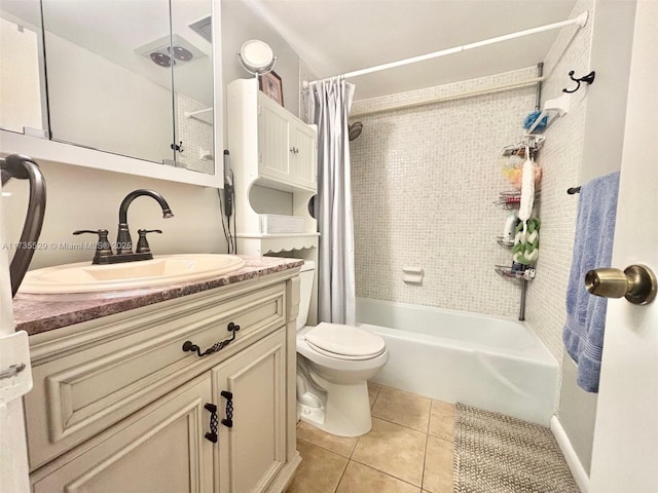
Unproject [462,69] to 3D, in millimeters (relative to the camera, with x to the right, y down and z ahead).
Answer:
(974, -1298, 1939)

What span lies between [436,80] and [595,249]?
5.86 feet

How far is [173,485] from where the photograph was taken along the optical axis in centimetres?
60

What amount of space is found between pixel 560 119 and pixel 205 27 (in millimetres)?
1915

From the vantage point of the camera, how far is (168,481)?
23.2 inches

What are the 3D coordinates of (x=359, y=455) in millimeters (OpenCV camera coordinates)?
(143, 987, 1251)

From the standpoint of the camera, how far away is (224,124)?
4.30ft

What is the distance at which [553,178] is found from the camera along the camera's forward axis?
161 centimetres

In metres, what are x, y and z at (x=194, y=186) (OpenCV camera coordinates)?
(-0.59, -0.26, 1.16)

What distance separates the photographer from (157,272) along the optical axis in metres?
0.87

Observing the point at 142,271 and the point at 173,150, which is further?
the point at 173,150

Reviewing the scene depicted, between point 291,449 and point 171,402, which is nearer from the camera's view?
point 171,402

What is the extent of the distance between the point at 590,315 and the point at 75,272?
1429mm

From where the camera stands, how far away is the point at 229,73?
4.34 ft

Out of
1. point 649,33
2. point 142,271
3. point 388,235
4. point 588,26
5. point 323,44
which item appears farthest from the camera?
point 388,235

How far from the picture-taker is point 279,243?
141 centimetres

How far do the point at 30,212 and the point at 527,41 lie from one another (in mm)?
2386

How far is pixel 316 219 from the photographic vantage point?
1855 millimetres

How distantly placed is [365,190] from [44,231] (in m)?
2.17

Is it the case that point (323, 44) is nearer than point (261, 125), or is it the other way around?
point (261, 125)

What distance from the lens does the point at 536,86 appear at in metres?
1.91

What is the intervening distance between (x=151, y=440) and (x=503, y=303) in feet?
7.55

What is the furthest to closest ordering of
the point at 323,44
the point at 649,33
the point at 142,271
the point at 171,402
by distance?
the point at 323,44 > the point at 142,271 > the point at 171,402 > the point at 649,33
